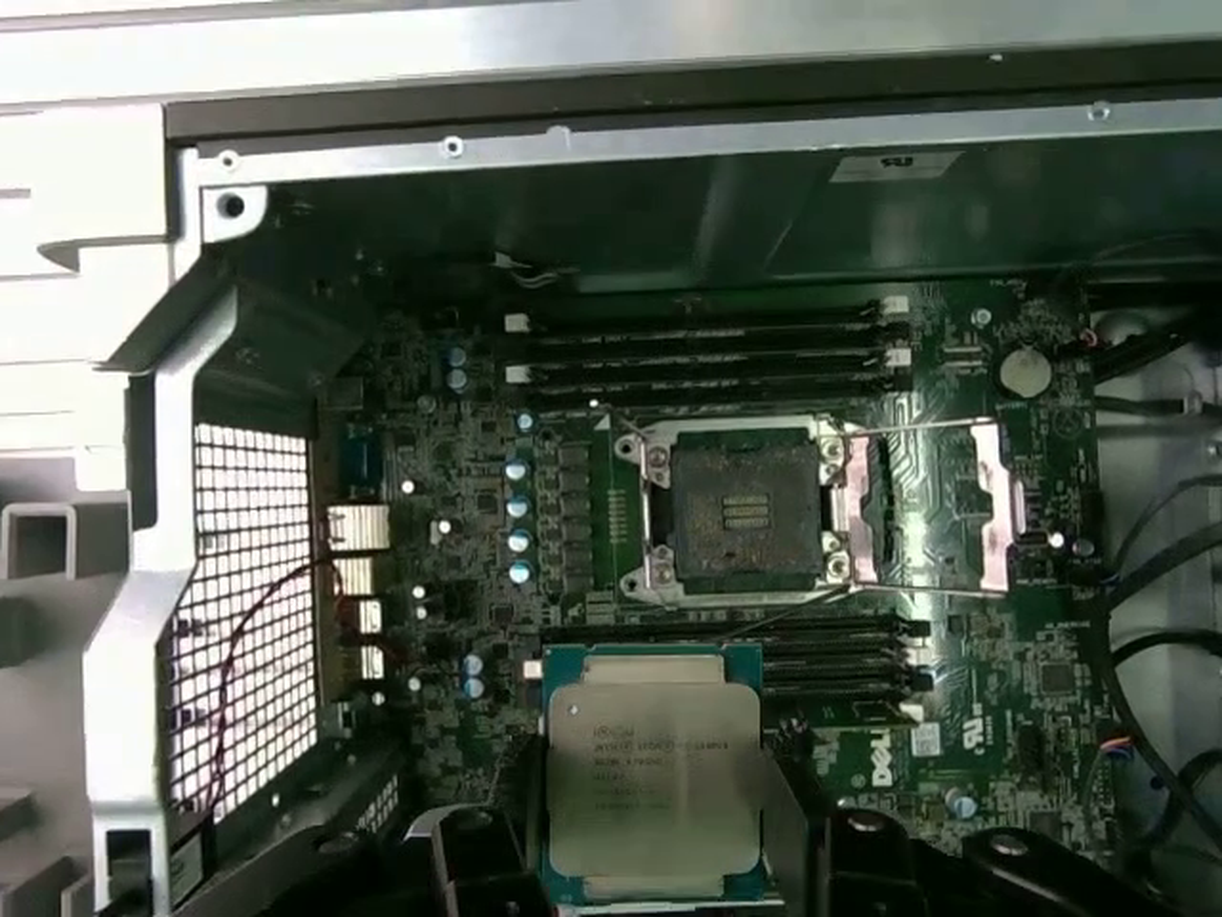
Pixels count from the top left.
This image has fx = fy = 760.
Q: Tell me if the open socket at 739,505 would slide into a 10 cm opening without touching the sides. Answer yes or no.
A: yes
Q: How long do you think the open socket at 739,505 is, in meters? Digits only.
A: 0.137
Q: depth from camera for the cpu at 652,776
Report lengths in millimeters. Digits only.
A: 151
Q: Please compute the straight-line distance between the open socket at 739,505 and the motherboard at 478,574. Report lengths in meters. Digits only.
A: 0.111
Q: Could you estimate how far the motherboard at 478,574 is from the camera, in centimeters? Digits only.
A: 31.2
